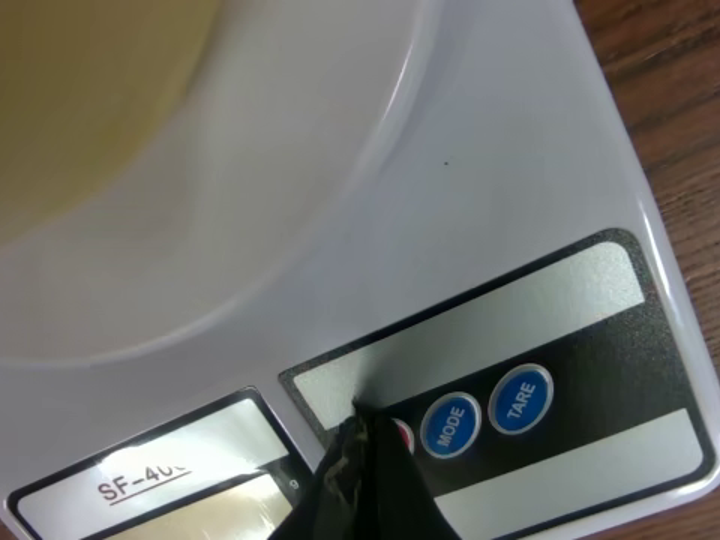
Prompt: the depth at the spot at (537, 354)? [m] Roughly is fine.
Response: Roughly 0.09 m

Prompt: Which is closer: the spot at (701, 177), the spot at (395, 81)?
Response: The spot at (395, 81)

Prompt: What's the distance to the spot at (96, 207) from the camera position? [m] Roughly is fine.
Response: Roughly 0.08 m

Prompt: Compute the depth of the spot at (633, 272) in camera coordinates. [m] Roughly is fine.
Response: Roughly 0.08 m

